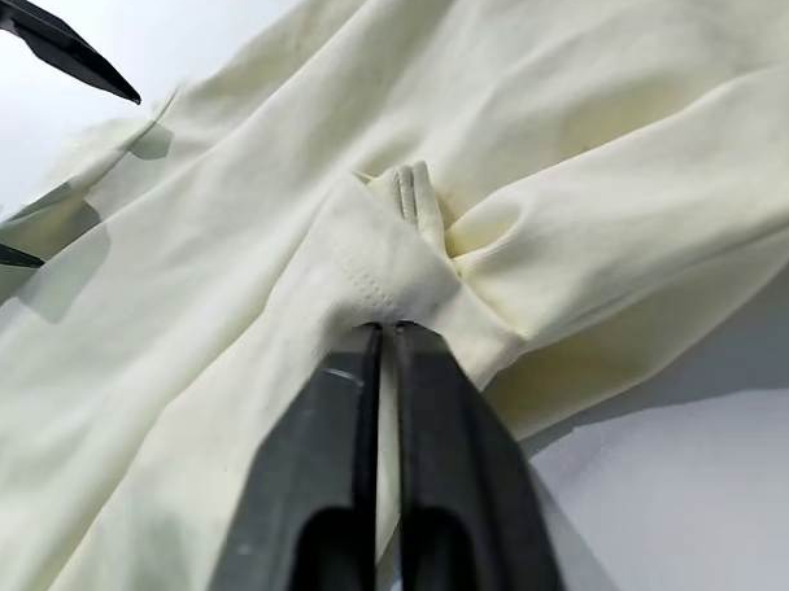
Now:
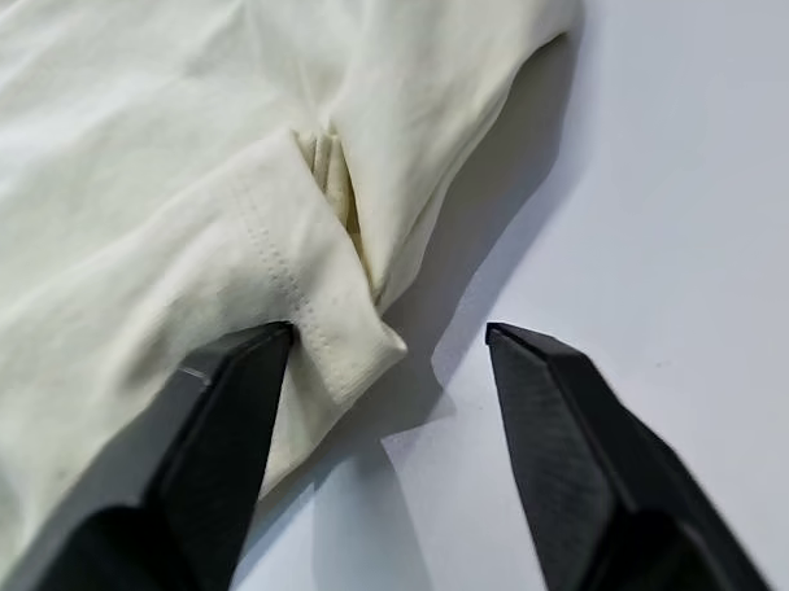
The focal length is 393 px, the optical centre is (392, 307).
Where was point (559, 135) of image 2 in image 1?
out of view
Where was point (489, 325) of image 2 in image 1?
on the gripper
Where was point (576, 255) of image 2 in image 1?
out of view
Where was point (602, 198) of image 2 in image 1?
out of view
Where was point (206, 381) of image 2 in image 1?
on the gripper
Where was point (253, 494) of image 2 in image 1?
on the gripper
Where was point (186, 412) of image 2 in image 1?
on the gripper
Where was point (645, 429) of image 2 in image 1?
on the gripper
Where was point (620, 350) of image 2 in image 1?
out of view
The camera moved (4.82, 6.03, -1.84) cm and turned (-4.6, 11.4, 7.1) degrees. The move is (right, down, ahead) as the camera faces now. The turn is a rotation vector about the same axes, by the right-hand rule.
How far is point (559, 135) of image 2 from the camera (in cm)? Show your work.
In image 1: out of view, so can't triangulate
Depth ≈ 11.8 cm
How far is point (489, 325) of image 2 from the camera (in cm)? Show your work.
In image 1: it moves with the camera, so can't triangulate
Depth ≈ 9.3 cm
